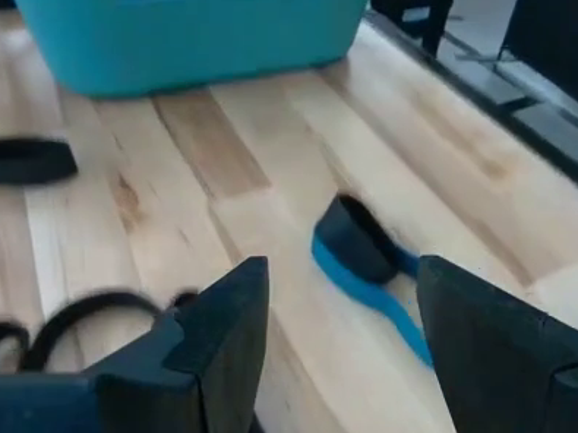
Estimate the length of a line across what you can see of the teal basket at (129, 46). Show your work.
Physical span ≈ 23.6 cm
Opposite edges: (21, 13), (362, 13)
Span in pixels = 362 - 21 = 341 px
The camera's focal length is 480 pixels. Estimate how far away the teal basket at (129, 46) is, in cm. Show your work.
Distance from the camera = focal length * physical span / span in pixels = 480 * 23.6 / 341 = 33.2 cm
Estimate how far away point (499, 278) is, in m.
0.250
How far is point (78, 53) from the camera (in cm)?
30.1
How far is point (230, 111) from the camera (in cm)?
33.8
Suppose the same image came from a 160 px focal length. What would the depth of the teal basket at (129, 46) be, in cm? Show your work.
Distance from the camera = focal length * physical span / span in pixels = 160 * 23.6 / 341 = 11.1 cm
